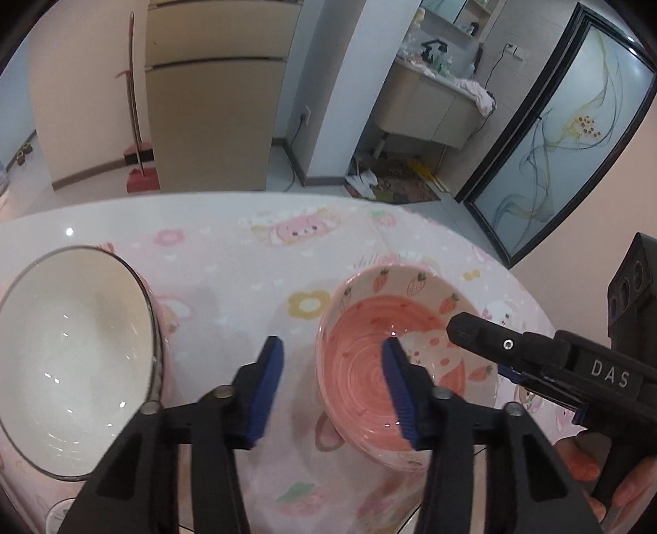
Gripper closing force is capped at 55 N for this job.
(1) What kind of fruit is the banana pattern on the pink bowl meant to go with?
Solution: The pattern on the pink bowl shows strawberries, not bananas.
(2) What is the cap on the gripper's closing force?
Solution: The closing force is capped at 55 N.
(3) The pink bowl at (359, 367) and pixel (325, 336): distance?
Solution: 5.3 cm
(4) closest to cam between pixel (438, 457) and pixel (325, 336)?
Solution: pixel (438, 457)
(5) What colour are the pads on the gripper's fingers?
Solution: Dark blue
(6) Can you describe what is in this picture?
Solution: Black gripper fingers with blue pads reach over a table with a pale patterned cover, a pink strawberry bowl and a white bowl with a dark rim, while a sink and a framed glass panel appear in the background.
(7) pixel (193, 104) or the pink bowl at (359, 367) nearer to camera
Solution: the pink bowl at (359, 367)
